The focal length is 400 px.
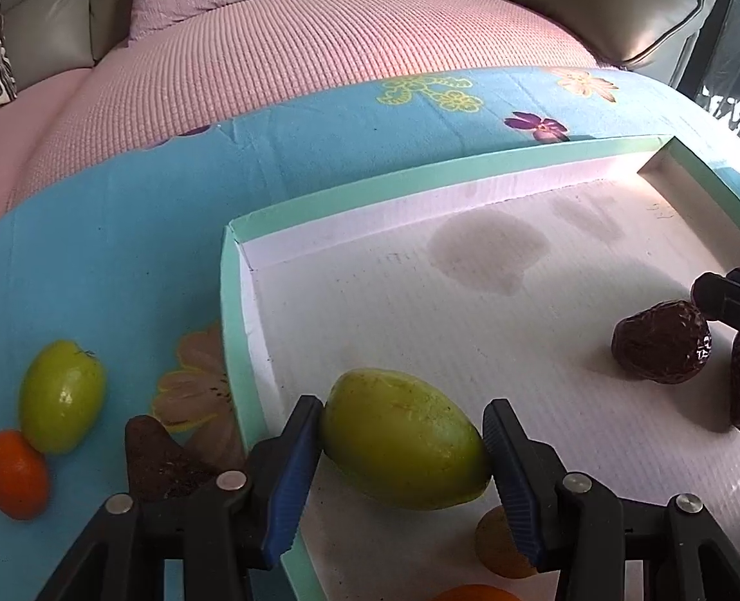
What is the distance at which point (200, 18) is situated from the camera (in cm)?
43.1

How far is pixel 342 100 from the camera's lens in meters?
0.261

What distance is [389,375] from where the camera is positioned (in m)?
0.109

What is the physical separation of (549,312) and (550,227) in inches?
2.13

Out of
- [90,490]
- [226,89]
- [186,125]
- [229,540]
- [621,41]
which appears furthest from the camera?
[621,41]

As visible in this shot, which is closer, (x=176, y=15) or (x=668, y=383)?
(x=668, y=383)

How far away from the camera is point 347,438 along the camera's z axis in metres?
0.099

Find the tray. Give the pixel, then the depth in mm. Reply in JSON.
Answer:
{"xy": [237, 337], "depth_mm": 130}

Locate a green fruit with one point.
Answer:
(63, 396)

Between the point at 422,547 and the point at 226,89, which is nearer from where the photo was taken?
the point at 422,547

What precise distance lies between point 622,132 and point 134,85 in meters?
0.473

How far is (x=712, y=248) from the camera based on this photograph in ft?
0.589

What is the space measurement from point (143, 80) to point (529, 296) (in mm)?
426

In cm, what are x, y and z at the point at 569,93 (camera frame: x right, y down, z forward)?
(17.1, -18.3, 28.0)

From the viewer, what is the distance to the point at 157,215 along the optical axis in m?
0.201

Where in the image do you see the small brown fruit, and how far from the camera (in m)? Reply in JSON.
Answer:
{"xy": [499, 547], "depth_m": 0.092}

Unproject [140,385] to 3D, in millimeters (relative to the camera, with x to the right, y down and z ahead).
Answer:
(-99, 36, 147)

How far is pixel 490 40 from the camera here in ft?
1.170

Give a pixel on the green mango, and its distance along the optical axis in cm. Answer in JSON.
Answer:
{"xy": [403, 439], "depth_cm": 9.5}

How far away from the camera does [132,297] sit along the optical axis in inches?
6.75

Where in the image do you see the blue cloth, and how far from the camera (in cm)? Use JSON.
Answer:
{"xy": [91, 248], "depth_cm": 18.9}

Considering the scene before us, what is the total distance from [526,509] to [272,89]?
346mm
